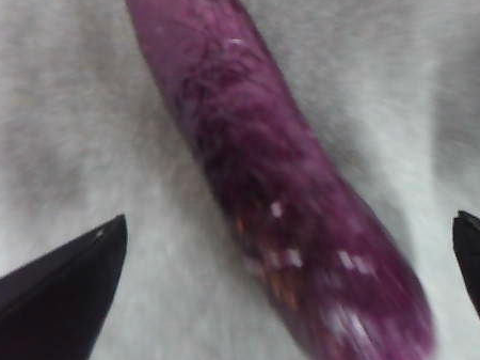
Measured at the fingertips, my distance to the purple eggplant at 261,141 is 0.027m.
